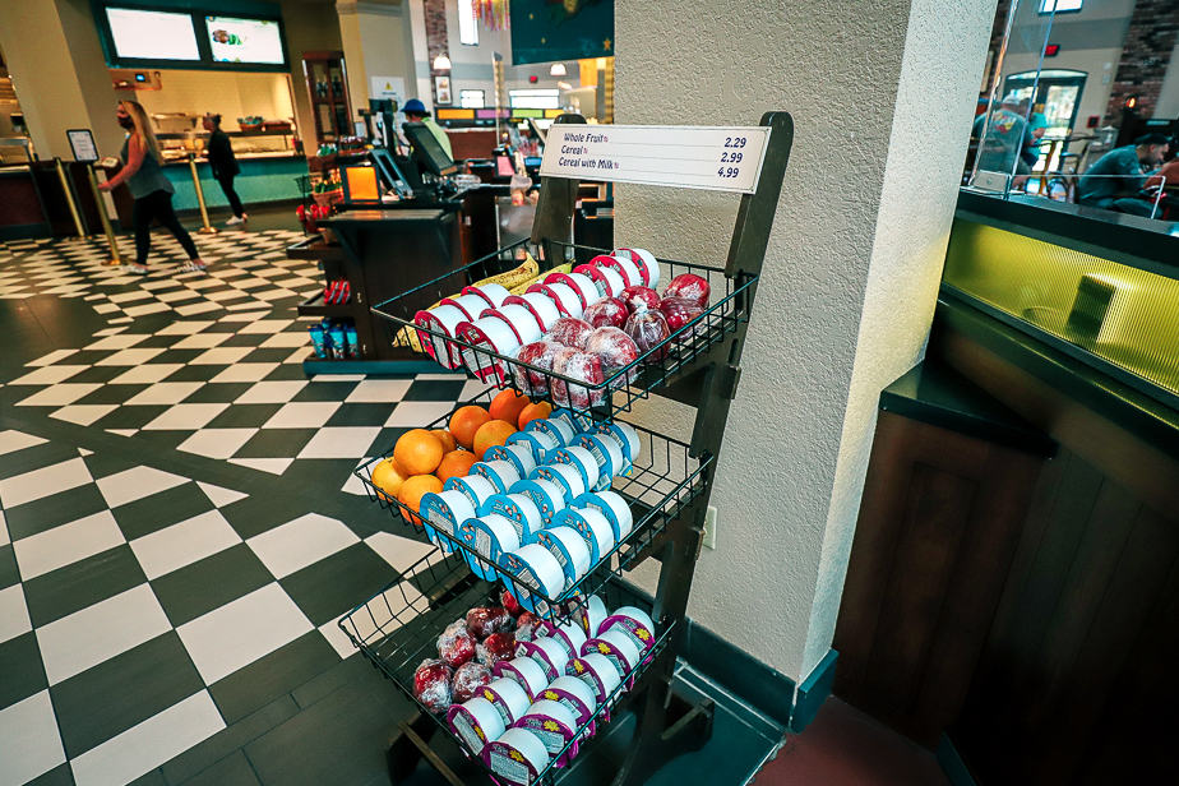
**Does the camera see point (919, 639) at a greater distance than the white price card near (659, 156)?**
yes

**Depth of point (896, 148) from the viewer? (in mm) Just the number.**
1455

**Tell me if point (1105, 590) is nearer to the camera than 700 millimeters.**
no

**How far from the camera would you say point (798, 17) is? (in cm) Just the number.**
147.1

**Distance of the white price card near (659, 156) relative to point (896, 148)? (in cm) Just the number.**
46.7

